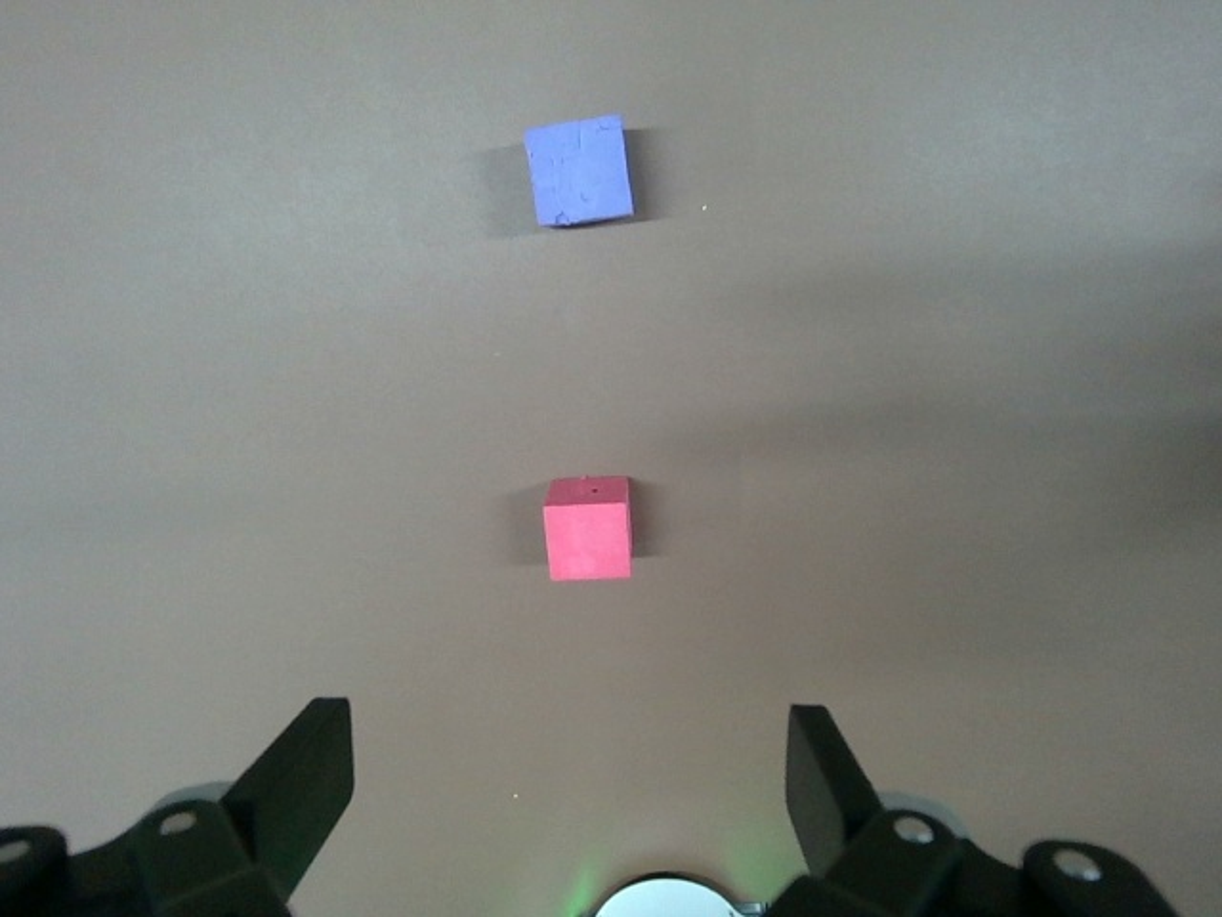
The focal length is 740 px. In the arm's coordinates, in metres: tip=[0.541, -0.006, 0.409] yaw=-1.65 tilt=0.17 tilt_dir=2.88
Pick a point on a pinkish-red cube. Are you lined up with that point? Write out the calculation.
Pinkish-red cube: pixel (587, 524)
Going straight down, the gripper lands at: (620, 407)
Gap right in the picture: about -0.024 m
Gap up in the picture: about -0.074 m
Picture right, in the arm's axes = (cos(yaw), sin(yaw)) = (cos(-1.65), sin(-1.65)) = (-0.079, -0.997)
Picture up, in the arm's axes = (-sin(yaw), cos(yaw)) = (0.997, -0.079)
Move = gap right * picture right + gap up * picture up = -0.024 * (-0.079, -0.997) + (-0.074) * (0.997, -0.079) = (-0.072, 0.030) m
Target = tip + move = (0.541, -0.006) + (-0.072, 0.030) = (0.469, 0.024) m
Length of the move = sqrt((-0.072)^2 + 0.030^2) = 0.078 m
Lined up (within 0.02 m)? 0.078 >= 0.02, so no
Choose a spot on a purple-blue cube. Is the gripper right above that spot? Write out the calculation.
Purple-blue cube: pixel (579, 161)
Going straight down, the gripper lands at: (620, 407)
Gap right in the picture: about -0.020 m
Gap up in the picture: about 0.168 m
Picture right, in the arm's axes = (cos(yaw), sin(yaw)) = (cos(-1.65), sin(-1.65)) = (-0.079, -0.997)
Picture up, in the arm's axes = (-sin(yaw), cos(yaw)) = (0.997, -0.079)
Move = gap right * picture right + gap up * picture up = -0.020 * (-0.079, -0.997) + 0.168 * (0.997, -0.079) = (0.169, 0.007) m
Target = tip + move = (0.541, -0.006) + (0.169, 0.007) = (0.710, 0.001) m
Length of the move = sqrt(0.169^2 + 0.007^2) = 0.169 m
Lined up (within 0.02 m)? 0.169 >= 0.02, so no
